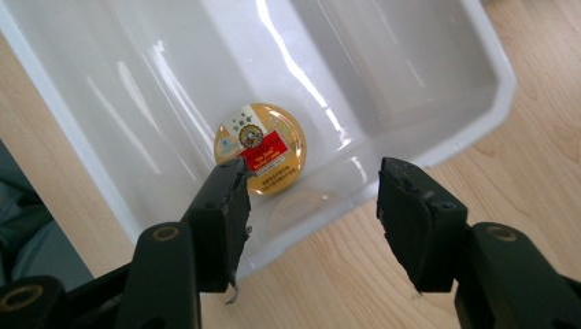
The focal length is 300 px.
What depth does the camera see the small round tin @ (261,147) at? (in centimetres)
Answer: 22.0 centimetres
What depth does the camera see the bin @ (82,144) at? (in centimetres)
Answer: 11.8 centimetres
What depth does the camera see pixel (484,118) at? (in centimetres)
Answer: 12.9 centimetres
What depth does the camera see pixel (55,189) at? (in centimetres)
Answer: 24.6 centimetres
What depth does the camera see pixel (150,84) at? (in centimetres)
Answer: 24.0 centimetres
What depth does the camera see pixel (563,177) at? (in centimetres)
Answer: 26.1 centimetres
